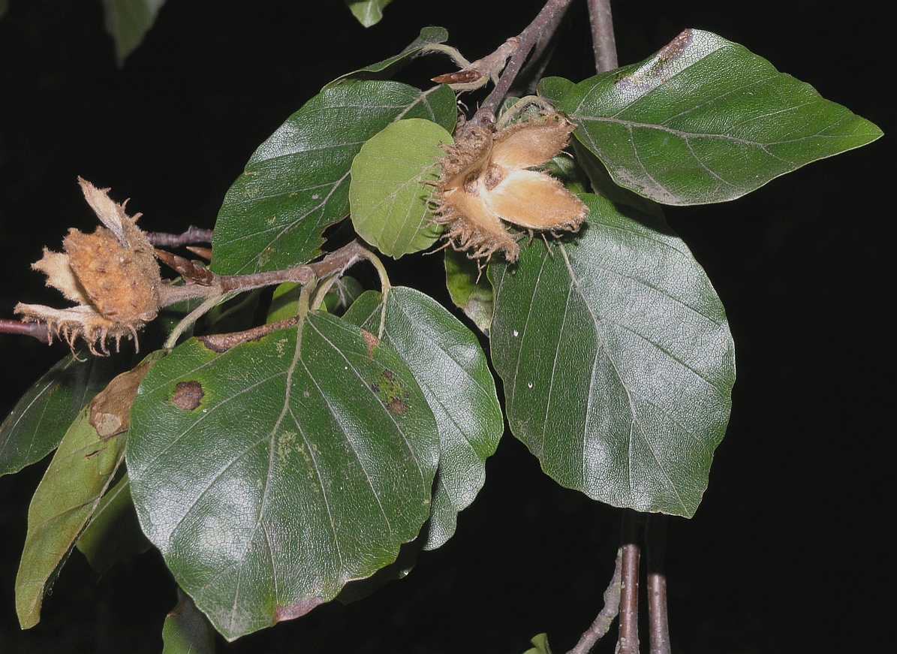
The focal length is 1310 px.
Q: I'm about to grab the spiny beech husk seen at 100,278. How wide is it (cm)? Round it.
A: Roughly 3 cm.
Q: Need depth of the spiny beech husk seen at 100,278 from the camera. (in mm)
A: Somewhere near 234 mm.
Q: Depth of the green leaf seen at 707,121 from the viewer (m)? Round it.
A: That's 0.25 m.
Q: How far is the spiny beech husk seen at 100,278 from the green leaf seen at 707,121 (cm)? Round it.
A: Somewhere around 12 cm.
